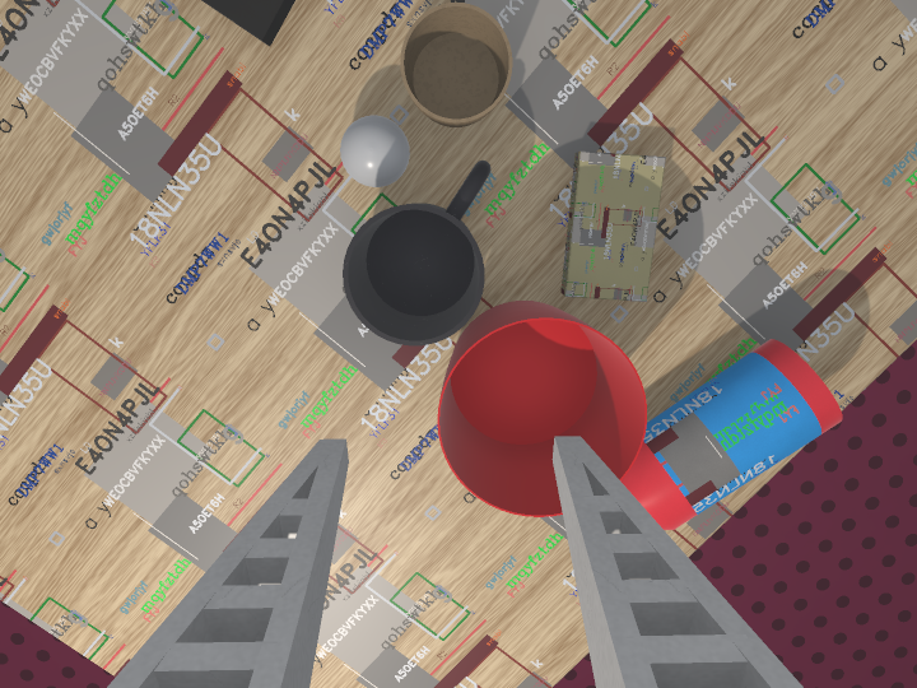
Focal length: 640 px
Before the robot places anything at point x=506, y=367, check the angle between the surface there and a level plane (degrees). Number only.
0
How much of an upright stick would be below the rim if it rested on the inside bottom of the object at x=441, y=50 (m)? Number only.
0.047
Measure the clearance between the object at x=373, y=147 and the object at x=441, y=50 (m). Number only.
0.016
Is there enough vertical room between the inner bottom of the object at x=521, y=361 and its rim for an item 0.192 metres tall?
nope
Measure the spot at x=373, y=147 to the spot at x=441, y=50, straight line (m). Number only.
0.083
